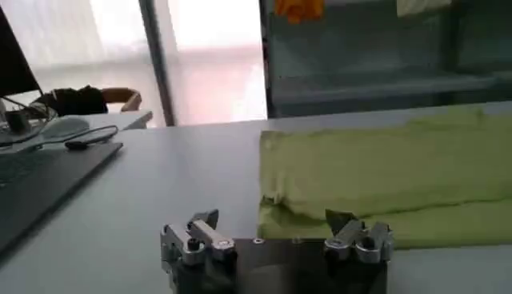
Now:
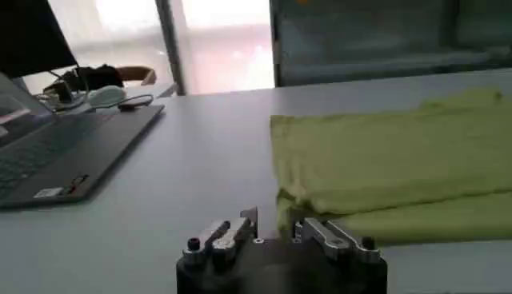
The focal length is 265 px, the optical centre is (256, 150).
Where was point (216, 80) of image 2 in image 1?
[206, 103]
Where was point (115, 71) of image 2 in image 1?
[99, 93]
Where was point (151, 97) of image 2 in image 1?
[116, 130]
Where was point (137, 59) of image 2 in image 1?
[123, 80]
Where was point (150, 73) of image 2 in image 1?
[133, 96]
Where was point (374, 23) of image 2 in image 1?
[371, 46]
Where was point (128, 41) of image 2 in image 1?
[114, 63]
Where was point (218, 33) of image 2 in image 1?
[209, 54]
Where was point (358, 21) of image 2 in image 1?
[354, 43]
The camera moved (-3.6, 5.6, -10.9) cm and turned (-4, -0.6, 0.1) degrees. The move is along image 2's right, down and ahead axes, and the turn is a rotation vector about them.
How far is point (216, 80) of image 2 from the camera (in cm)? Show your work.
Match in image 1: (206, 103)
Lens distortion: small
Without the rotation = (206, 103) rotated by (4, 0.6, -0.1) degrees = (208, 84)
Parallax in x = 208 - 216 = -8 px, too small to triangulate
Depth ≈ 184.9 cm
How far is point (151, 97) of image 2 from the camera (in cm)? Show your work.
Match in image 1: (116, 130)
Lens distortion: small
Without the rotation = (116, 130) rotated by (4, 0.6, -0.1) degrees = (118, 112)
Parallax in x = 118 - 151 = -33 px
Pixels from centre = 118 - 256 = -138 px
Depth = (focal length * move right - pixels from centre * move ahead) / parallax = (265 * (-3.6) - (-138) * (-10.9)) / (-33) = (-954 - 1504.2) / (-33) = -2458.2 / (-33) = 74.5 cm
